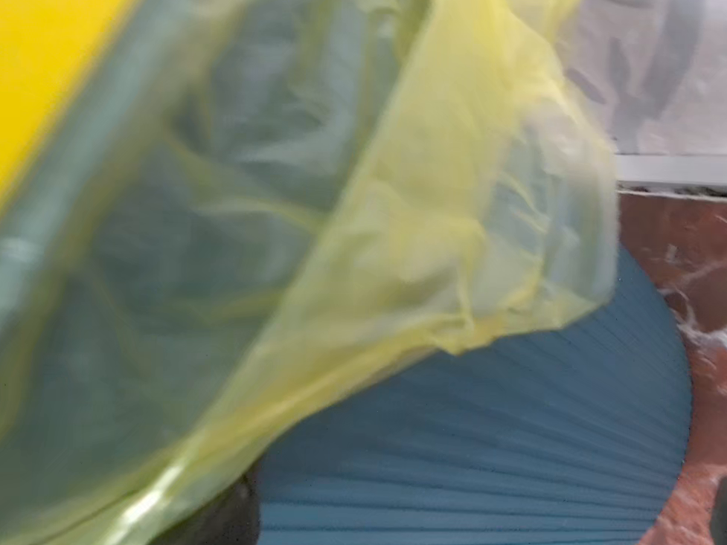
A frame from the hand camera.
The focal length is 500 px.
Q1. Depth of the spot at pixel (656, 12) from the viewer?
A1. Its depth is about 23 cm.

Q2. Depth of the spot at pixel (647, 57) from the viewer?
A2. Its depth is about 26 cm.

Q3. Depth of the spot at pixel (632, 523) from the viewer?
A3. Its depth is about 23 cm.

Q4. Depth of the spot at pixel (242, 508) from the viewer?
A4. Its depth is about 10 cm.

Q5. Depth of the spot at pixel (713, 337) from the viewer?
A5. Its depth is about 25 cm.

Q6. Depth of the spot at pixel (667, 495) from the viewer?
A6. Its depth is about 24 cm.

